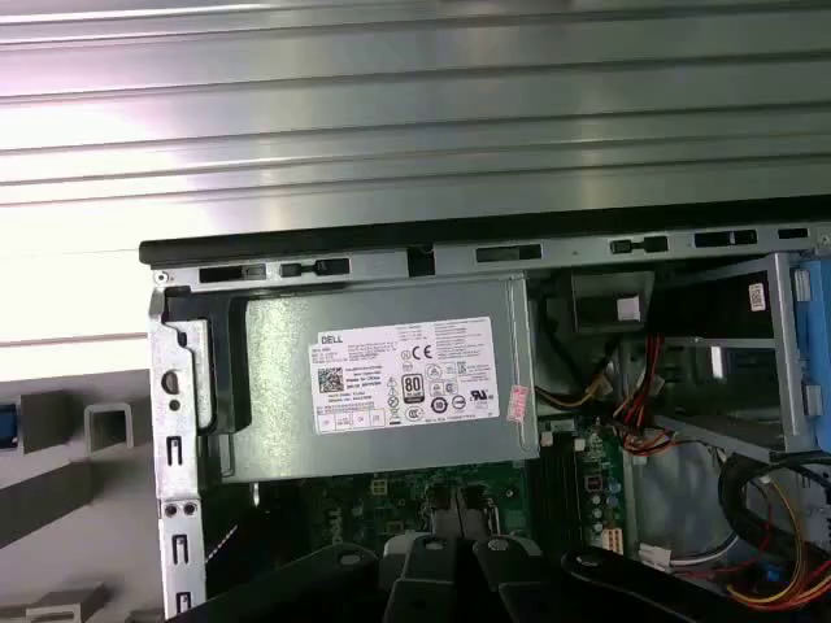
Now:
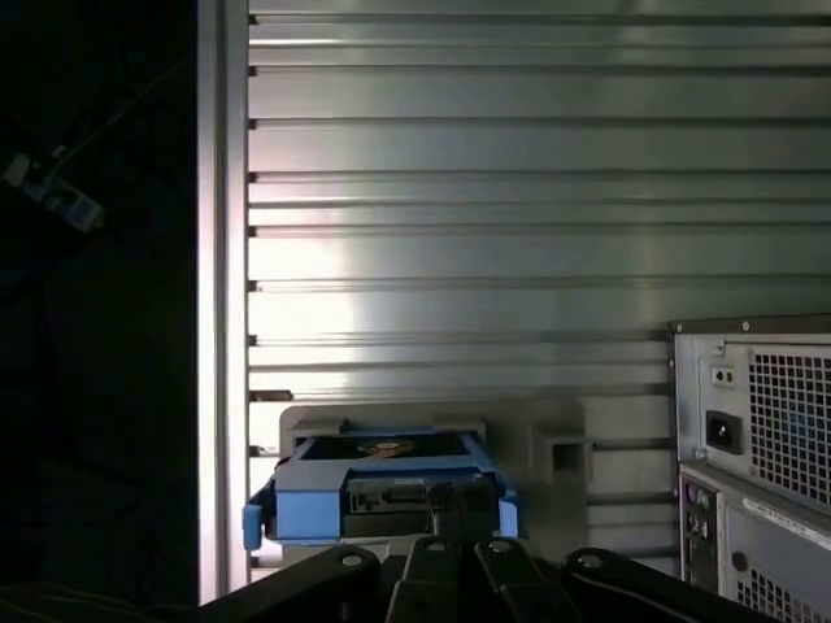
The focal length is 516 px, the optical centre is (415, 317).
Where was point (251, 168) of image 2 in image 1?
out of view
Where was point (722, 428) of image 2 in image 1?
hidden
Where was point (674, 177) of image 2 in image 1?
[264, 139]
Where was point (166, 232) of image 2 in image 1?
hidden
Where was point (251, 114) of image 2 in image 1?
out of view
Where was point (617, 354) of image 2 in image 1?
hidden
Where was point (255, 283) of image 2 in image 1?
out of view
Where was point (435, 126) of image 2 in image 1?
[19, 105]
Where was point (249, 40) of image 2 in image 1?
out of view
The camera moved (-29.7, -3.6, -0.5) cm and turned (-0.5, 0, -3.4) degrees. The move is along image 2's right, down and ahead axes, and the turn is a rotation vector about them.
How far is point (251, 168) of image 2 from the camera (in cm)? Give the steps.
Same point in image 1: out of view, so can't triangulate
Estimated depth ≈ 37.4 cm
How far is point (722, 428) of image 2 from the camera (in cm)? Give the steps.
Same point in image 1: hidden, so can't triangulate
Estimated depth ≈ 33.4 cm
